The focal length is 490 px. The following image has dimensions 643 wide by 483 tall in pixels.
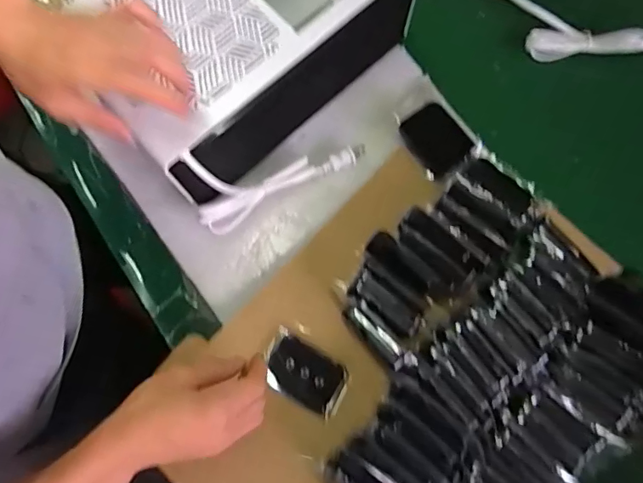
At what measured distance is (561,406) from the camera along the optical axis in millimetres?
477

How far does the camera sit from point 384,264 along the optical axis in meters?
0.511

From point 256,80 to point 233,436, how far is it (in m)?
0.328

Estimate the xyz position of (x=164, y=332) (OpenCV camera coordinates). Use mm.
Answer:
(-179, 103, 554)

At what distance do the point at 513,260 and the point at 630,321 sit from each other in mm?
126

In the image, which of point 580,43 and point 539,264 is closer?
point 539,264

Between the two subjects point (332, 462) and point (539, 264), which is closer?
point (332, 462)

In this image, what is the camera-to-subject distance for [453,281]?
1.657 feet

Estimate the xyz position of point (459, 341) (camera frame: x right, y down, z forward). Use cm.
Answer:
(13.9, 10.1, 48.9)

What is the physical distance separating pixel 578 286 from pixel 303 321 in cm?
29.5

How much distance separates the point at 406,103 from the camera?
0.607 metres

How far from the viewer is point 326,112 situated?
2.016ft

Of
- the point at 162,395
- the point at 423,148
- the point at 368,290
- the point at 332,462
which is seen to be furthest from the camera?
the point at 423,148

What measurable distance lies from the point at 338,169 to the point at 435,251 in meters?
0.162

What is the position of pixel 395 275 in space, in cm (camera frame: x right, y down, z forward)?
(7.7, 3.5, 50.7)

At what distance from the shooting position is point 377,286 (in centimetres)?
50.7

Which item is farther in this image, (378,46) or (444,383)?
(378,46)

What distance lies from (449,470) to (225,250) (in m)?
0.335

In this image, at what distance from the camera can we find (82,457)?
0.361 metres

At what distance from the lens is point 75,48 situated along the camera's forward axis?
0.379 metres

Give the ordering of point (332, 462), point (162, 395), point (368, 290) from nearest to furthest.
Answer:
1. point (162, 395)
2. point (332, 462)
3. point (368, 290)

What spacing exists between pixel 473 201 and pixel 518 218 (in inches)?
1.99

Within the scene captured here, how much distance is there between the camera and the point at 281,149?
0.595 meters
